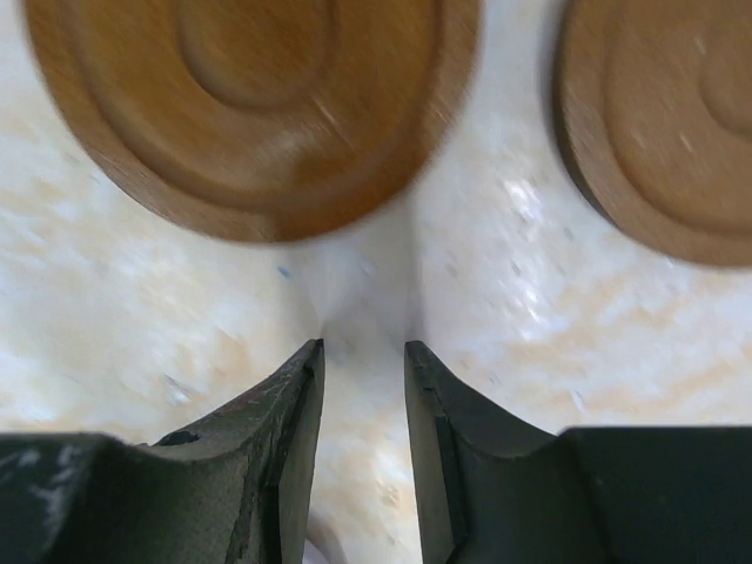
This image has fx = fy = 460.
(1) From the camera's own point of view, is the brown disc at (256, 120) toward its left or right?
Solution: left
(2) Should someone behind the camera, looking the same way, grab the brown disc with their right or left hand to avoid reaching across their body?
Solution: left
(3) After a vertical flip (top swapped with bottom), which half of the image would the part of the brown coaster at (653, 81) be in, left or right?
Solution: right
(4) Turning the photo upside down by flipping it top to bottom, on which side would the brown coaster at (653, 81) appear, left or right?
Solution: right
